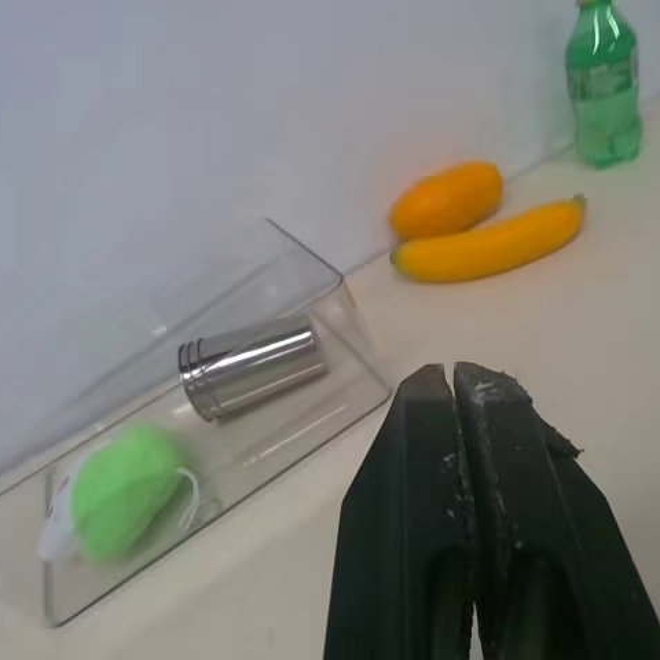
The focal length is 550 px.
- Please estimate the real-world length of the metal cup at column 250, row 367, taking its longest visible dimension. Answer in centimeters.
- 9.6 cm.
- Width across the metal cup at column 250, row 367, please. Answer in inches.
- About 2.0 in, judging by the image.
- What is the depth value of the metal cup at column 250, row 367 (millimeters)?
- About 371 mm from the camera.
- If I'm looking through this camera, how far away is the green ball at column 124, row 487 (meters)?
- It's about 0.309 m away.
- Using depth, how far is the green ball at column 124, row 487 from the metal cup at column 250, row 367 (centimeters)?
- Roughly 10.5 cm.
